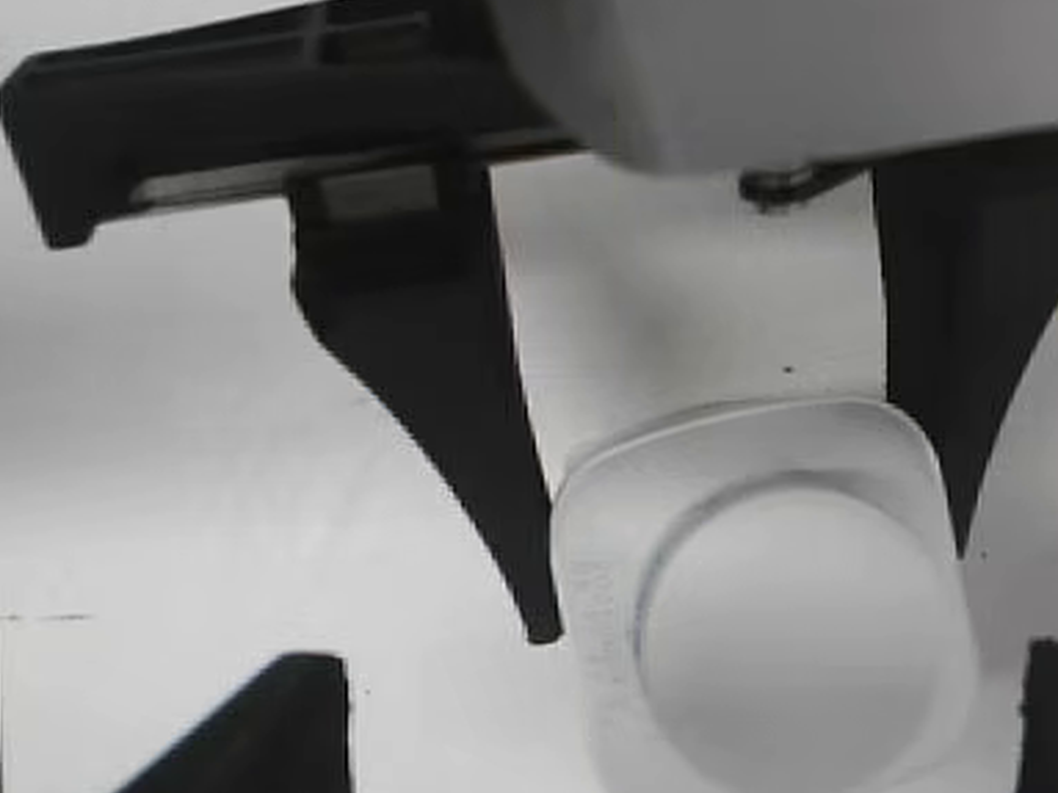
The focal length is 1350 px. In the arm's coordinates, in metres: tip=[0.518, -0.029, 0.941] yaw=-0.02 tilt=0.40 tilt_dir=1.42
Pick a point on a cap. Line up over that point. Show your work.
Cap: pixel (799, 631)
Where the gripper would land: (666, 660)
Error right in the image ≈ 0.017 m
Error up in the image ≈ 0.003 m
Image right, in the arm's axes = (cos(yaw), sin(yaw)) = (cos(-0.02), sin(-0.02)) = (1.000, -0.020)
Image up, in the arm's axes = (-sin(yaw), cos(yaw)) = (0.020, 1.000)
Move = error right × image right + error up × image up = 0.017 × (1.000, -0.020) + 0.003 × (0.020, 1.000) = (0.017, 0.003) m
New position = tip + move = (0.518, -0.029) + (0.017, 0.003) = (0.535, -0.026) m
Length of the move = √(0.017² + 0.003²) = 0.017 m
Lined up to begin with (within 0.02 m)? 0.017 < 0.02, so yes
